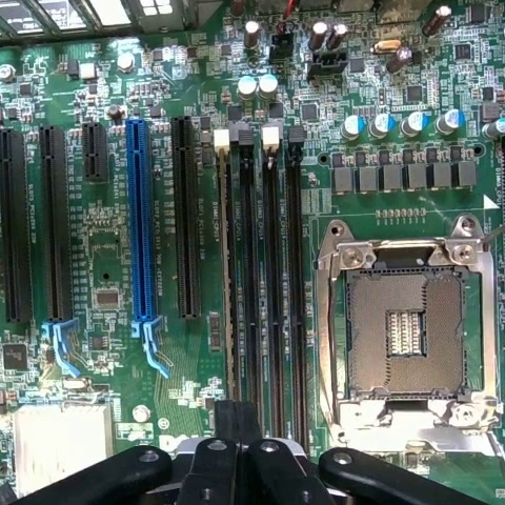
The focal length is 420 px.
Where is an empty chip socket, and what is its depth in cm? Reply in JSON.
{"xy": [409, 320], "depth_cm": 18.4}
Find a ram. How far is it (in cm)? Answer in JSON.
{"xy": [230, 284], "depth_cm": 18.9}
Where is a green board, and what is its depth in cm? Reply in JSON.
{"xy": [106, 241], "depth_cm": 19.6}
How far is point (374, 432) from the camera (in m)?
0.180
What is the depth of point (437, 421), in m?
0.179
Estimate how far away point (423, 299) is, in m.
0.182
